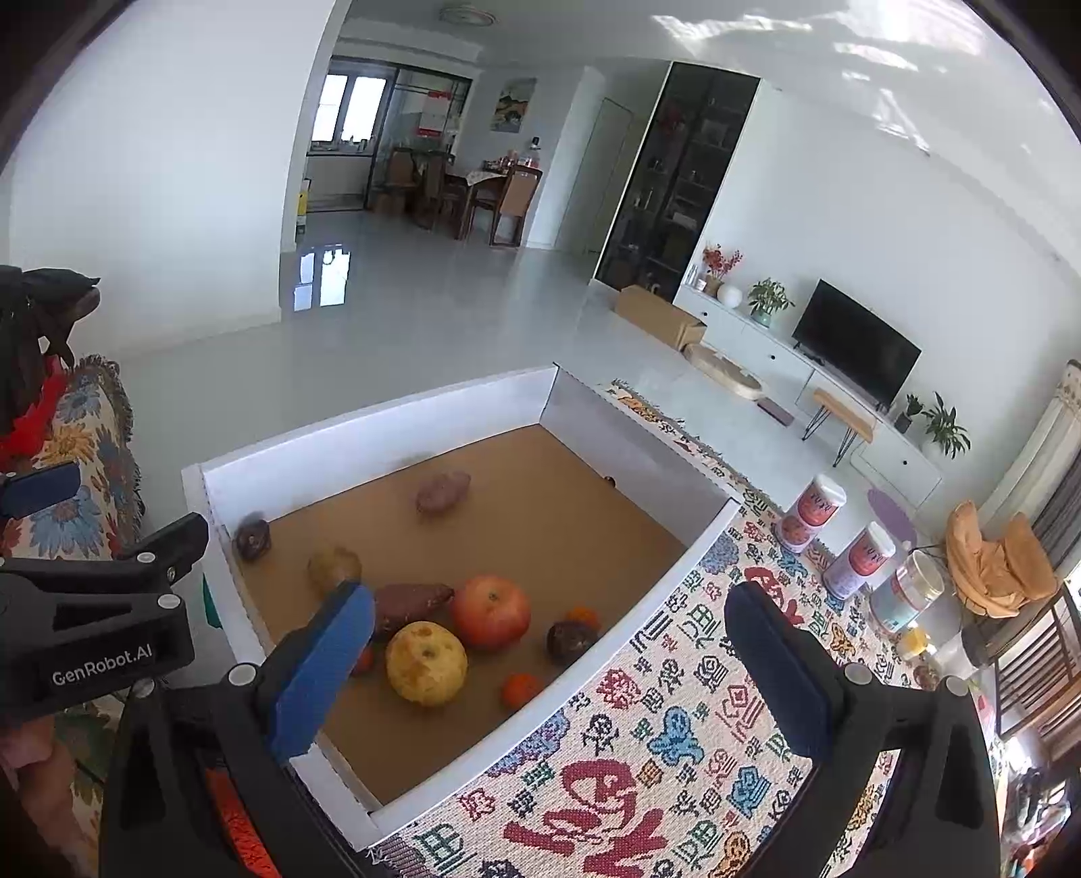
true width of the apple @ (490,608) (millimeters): 63
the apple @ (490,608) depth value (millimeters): 311
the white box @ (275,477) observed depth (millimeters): 326
